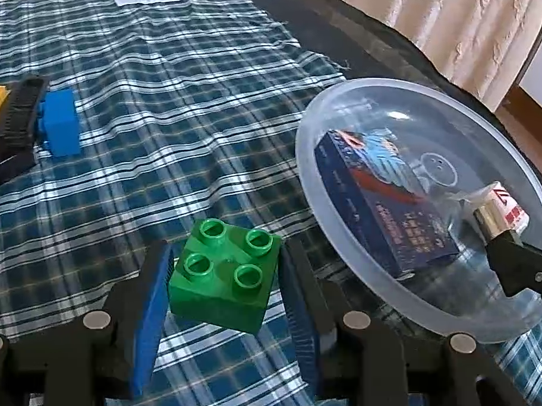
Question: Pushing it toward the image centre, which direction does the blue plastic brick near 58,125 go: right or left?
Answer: right

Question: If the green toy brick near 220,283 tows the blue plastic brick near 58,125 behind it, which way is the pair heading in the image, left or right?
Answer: right

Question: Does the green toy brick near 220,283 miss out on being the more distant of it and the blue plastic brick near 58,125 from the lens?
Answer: yes

